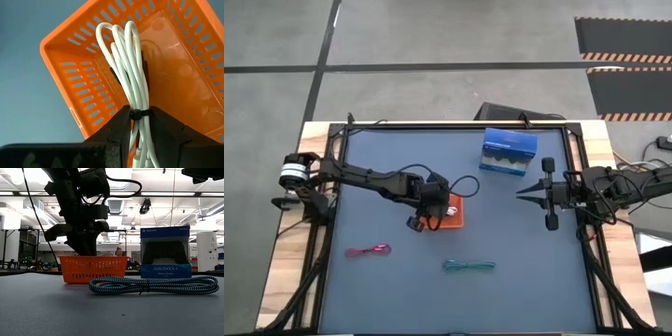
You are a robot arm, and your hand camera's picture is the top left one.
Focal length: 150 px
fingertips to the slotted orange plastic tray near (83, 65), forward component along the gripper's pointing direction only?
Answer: Close to 5.3 cm.
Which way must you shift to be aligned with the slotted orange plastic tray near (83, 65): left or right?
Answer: The answer is left.
